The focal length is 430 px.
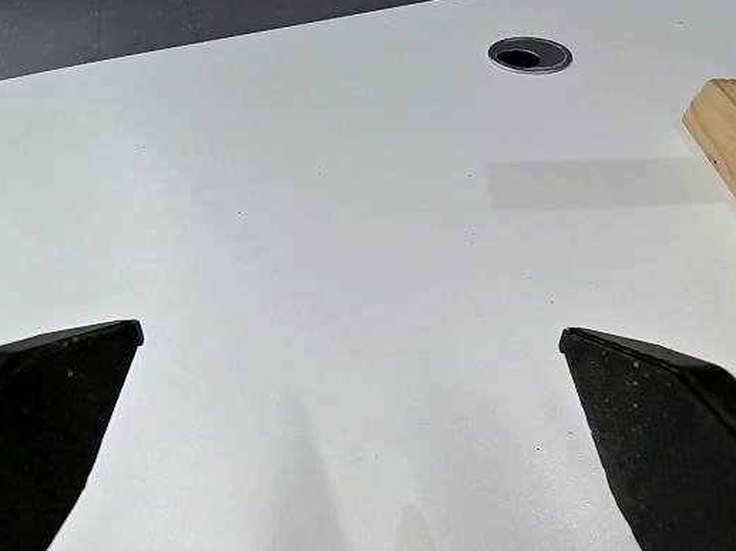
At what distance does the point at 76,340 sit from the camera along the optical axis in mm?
75

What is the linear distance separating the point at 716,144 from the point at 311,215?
217mm

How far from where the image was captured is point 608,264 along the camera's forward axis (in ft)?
0.644

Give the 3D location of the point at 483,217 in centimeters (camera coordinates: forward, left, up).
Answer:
(22.0, -5.8, 2.9)

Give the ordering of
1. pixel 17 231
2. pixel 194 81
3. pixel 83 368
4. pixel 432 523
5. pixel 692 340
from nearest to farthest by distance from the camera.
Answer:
1. pixel 83 368
2. pixel 432 523
3. pixel 692 340
4. pixel 17 231
5. pixel 194 81

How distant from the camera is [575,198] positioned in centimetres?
22.7

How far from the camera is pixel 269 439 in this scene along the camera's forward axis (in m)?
0.149

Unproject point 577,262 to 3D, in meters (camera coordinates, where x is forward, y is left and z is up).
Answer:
(0.198, -0.095, 0.006)

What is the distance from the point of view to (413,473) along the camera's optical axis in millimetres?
140

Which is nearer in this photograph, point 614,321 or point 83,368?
point 83,368

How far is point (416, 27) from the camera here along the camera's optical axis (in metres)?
0.370

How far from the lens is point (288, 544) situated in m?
0.127

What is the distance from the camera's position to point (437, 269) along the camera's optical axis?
198mm

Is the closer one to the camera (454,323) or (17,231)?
(454,323)

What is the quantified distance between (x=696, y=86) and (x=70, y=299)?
39.1 centimetres

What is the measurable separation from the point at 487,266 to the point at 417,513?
0.109 meters

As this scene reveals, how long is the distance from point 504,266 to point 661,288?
0.211ft

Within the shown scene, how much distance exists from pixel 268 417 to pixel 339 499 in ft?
0.127

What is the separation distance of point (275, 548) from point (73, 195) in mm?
219

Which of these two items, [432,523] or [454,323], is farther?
[454,323]

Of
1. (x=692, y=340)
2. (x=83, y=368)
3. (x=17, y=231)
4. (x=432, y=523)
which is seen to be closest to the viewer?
(x=83, y=368)

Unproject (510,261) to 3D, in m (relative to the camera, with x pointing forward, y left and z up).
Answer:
(0.200, -0.065, 0.006)

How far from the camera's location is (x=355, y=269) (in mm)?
200
